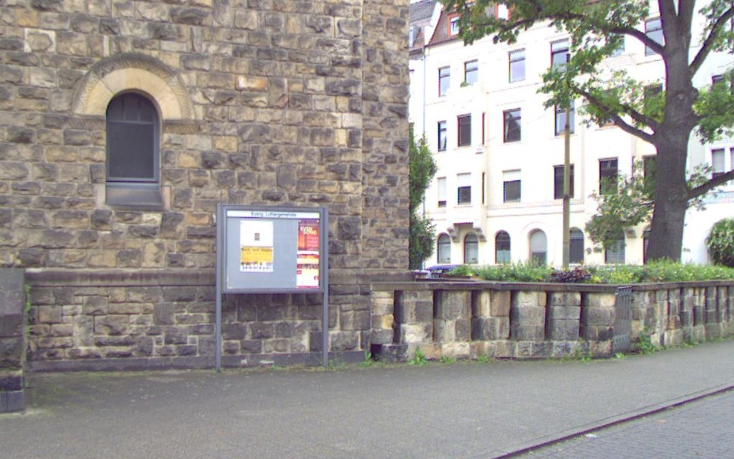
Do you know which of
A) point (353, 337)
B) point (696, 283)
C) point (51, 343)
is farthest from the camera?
point (696, 283)

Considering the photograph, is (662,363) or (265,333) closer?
(265,333)

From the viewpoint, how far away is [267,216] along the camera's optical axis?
374 inches

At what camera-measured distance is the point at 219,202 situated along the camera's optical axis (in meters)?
9.20

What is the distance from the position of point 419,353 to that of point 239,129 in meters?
3.78

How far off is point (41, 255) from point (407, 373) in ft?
15.1

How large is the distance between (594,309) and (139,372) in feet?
22.1

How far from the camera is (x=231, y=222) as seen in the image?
9.34 m

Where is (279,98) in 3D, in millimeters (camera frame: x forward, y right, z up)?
(9949, -1145, 1634)

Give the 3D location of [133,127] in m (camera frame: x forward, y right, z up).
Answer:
(10.85, -3.39, 1.44)

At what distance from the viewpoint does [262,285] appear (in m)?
9.42

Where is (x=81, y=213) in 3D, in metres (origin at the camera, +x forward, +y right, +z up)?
(8.85, -3.43, 0.19)

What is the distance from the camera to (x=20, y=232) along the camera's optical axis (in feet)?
28.1

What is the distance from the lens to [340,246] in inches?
402

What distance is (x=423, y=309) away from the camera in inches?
418

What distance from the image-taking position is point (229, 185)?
965cm

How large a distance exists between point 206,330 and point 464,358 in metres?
3.71

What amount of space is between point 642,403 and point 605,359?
3328mm

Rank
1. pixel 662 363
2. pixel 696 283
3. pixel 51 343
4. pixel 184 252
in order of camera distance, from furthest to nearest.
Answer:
pixel 696 283 → pixel 662 363 → pixel 184 252 → pixel 51 343

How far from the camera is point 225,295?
9462 mm

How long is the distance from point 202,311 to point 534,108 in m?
41.3

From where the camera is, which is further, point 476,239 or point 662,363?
point 476,239

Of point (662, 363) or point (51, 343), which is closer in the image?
point (51, 343)
